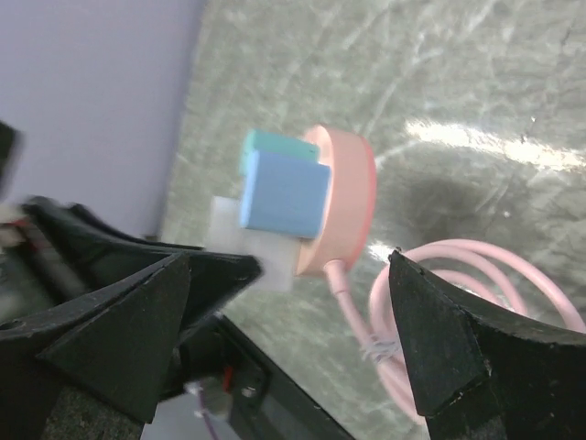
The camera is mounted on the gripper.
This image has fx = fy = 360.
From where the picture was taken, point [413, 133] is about 319 millimeters away.
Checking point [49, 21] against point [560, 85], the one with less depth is point [560, 85].
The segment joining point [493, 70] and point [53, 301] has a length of 325 millimeters.
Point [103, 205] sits 615 millimeters from the camera.
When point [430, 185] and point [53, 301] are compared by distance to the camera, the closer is point [53, 301].
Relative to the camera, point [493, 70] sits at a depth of 275 millimeters.
